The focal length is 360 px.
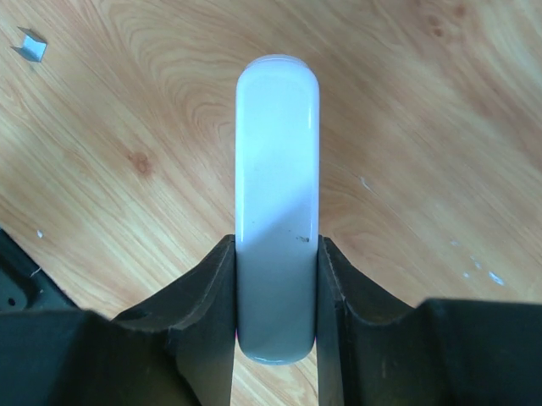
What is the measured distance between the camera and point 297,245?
0.120 meters

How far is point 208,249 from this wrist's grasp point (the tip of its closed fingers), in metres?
0.073

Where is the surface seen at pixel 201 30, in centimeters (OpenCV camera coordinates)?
(-3.5, -8.8, 18.4)

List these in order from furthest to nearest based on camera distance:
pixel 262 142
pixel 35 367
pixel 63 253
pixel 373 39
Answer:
pixel 63 253
pixel 373 39
pixel 262 142
pixel 35 367

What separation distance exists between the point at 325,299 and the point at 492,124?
0.399 ft

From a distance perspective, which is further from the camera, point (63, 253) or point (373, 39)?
point (63, 253)

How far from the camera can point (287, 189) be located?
118 millimetres

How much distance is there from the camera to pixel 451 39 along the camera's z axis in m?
0.157

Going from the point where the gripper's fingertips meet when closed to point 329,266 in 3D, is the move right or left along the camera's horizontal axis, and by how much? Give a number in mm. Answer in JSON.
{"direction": "right", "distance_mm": 21}

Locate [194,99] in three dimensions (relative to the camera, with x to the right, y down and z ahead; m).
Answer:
(-0.041, -0.055, 0.194)

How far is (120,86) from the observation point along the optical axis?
0.204 m

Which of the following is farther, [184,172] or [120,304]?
[120,304]

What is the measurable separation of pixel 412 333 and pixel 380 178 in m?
0.146

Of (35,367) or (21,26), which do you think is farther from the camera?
(21,26)

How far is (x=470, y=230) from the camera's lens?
0.174 m

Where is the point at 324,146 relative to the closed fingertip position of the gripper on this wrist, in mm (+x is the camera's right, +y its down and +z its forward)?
(31, -46, 33)

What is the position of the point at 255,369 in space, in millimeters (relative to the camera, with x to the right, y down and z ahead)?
(-10, 104, 227)

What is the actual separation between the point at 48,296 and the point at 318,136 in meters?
0.235

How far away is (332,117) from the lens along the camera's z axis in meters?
0.178

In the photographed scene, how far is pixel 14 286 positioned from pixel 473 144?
11.62 inches

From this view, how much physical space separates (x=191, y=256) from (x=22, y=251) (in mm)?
131

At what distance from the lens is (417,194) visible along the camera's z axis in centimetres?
17.6

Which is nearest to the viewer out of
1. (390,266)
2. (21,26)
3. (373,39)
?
(373,39)

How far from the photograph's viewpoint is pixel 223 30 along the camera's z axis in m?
0.181

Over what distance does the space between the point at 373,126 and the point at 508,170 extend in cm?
6.4

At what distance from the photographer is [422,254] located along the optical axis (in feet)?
0.600

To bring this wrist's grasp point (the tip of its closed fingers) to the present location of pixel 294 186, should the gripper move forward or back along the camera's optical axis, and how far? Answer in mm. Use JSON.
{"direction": "back", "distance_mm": 31}
